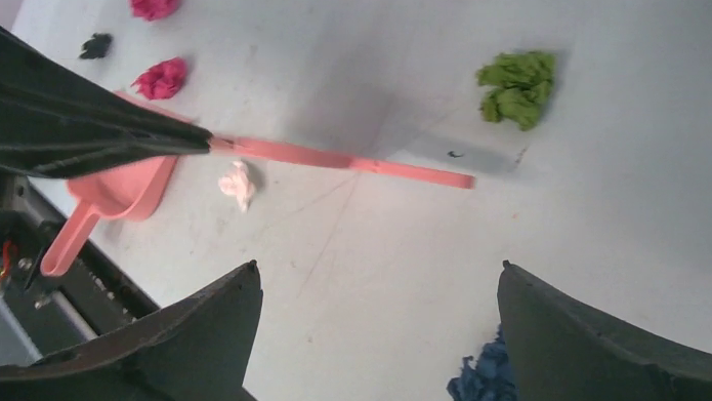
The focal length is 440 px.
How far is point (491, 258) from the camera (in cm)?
30.1
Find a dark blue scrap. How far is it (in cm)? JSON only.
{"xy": [484, 392], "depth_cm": 27.6}
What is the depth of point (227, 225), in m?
0.411
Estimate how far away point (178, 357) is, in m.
0.087
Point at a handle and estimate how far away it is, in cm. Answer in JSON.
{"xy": [65, 248], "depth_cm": 45.8}
